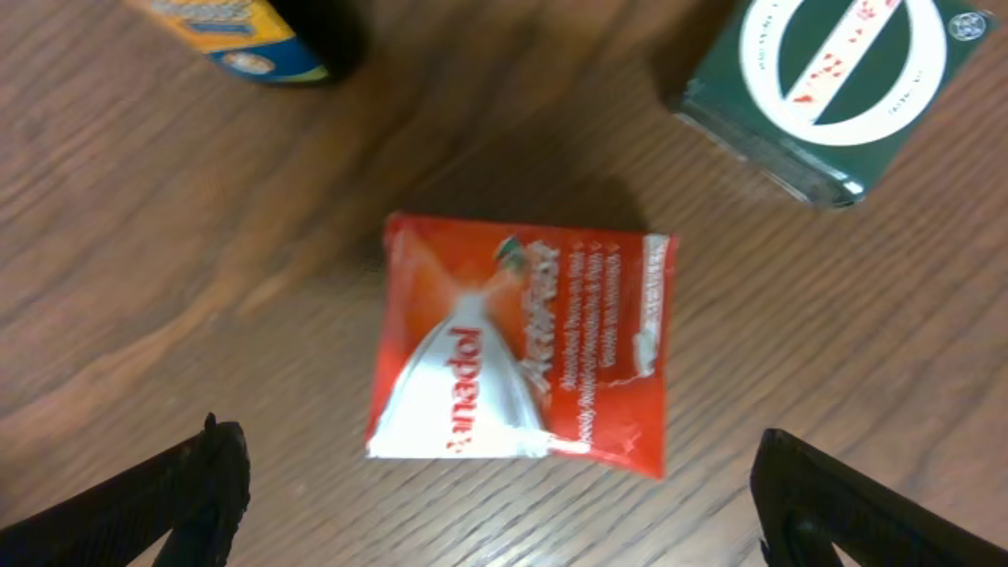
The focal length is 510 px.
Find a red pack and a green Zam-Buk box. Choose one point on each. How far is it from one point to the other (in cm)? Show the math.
Red pack: at (523, 347), depth ≈ 14.0 cm
Green Zam-Buk box: at (824, 73), depth ≈ 14.3 cm
Difference in the image plane ≈ 11.5 cm
Depth difference = 14.3 - 14.0 = 0.3 cm
Total distance = √(difference in the image plane² + depth difference²) = √(11.5² + 0.3²) = 11.5 cm
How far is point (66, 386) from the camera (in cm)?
18.4
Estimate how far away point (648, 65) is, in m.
0.172
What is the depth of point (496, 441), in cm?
14.0
